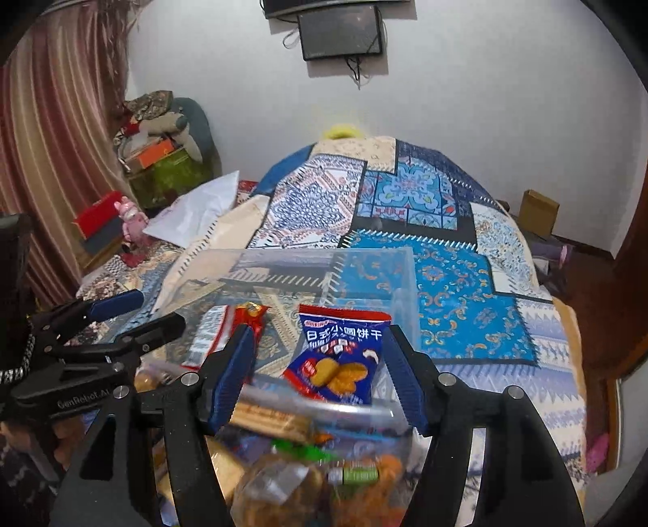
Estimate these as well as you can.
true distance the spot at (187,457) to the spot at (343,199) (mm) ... 472
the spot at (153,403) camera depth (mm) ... 59
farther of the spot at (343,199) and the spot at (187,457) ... spot at (343,199)
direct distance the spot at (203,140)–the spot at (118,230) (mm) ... 834
